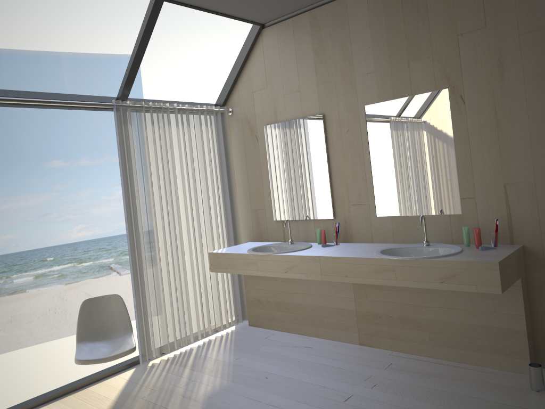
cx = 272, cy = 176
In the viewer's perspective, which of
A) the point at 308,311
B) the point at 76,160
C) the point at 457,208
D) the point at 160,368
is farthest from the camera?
the point at 76,160

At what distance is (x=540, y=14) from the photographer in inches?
111

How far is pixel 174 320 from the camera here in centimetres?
396

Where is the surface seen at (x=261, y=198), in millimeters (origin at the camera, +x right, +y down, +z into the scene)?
(-102, 208, 4424)

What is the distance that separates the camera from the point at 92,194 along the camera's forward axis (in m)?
13.4

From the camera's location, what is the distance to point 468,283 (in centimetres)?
269

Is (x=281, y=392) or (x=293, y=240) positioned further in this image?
(x=293, y=240)

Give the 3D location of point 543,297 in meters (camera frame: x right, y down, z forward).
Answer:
(1.68, 0.75, 2.92)

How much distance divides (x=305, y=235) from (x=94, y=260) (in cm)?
1081

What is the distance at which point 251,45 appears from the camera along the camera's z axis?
170 inches

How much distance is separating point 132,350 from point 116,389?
1.95ft

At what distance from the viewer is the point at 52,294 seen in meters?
12.7

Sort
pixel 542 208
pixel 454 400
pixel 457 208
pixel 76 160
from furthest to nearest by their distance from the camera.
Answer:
pixel 76 160 > pixel 457 208 > pixel 542 208 > pixel 454 400

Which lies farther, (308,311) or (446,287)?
(308,311)

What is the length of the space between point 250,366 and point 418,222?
1619mm

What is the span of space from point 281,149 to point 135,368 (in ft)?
7.04

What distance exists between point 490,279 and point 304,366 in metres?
1.47

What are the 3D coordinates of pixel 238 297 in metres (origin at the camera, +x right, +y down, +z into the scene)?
(-0.32, 1.16, 4.48)

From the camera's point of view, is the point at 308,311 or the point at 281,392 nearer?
the point at 281,392

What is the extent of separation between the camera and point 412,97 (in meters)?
3.40

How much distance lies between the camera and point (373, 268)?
3086 mm

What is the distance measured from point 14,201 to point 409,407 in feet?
40.3

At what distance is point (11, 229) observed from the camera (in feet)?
40.2
